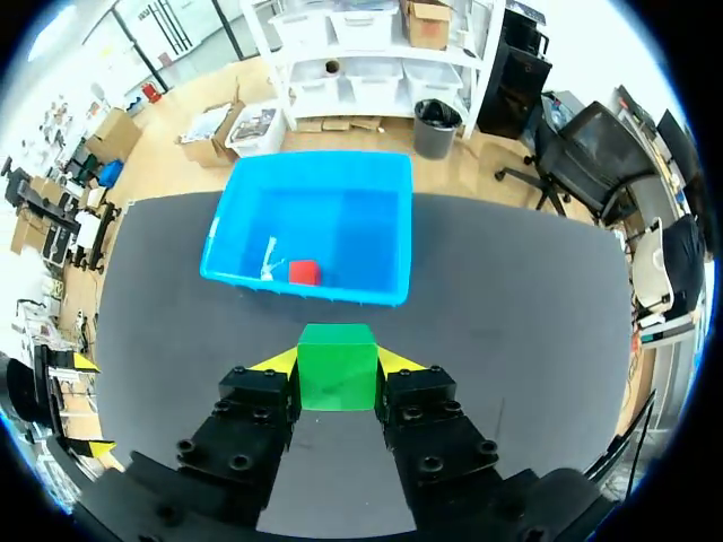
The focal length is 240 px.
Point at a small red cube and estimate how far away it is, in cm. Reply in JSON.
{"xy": [305, 271], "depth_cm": 25.8}
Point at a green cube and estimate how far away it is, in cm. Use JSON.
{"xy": [337, 355], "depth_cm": 10.6}
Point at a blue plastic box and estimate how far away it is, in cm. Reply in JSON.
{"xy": [334, 208], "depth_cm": 31.2}
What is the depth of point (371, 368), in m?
0.106
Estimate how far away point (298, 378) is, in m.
0.106
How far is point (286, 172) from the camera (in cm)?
29.3
